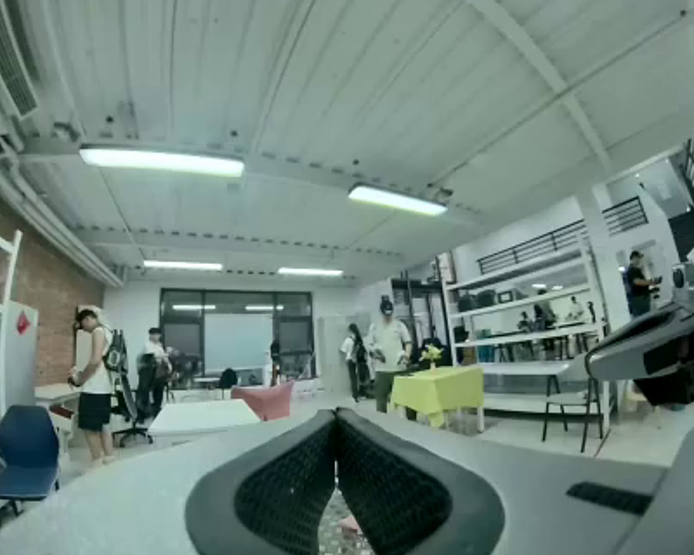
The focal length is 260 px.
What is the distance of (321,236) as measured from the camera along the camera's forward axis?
13.397ft

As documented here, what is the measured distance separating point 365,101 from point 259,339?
4936mm

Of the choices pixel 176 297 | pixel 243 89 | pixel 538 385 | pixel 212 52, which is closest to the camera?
pixel 212 52

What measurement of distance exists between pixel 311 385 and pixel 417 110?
17.845 feet

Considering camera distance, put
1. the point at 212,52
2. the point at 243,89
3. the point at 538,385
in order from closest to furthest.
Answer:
the point at 212,52
the point at 243,89
the point at 538,385

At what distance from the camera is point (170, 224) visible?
3.055 m

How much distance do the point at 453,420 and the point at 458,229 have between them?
2.914 metres

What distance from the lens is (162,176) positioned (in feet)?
7.008

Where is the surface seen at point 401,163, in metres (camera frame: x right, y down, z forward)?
(0.567, -1.160, 2.552)

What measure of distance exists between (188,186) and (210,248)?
4.449 ft

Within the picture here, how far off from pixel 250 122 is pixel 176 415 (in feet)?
7.112

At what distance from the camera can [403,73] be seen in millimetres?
1541

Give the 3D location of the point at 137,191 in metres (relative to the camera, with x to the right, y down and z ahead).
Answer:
(-2.226, -0.941, 2.255)

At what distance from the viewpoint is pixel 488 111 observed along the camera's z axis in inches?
74.36

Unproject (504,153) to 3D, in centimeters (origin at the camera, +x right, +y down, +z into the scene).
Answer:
(165.4, -129.4, 241.2)

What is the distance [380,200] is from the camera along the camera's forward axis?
2506mm

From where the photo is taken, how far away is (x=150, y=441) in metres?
2.534

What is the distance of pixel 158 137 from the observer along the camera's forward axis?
170.0cm

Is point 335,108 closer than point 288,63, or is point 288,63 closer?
point 288,63

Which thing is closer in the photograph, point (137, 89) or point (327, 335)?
point (137, 89)

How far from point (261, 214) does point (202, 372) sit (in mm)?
3609

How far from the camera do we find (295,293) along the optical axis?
5973 mm

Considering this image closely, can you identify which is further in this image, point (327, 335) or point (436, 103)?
point (327, 335)
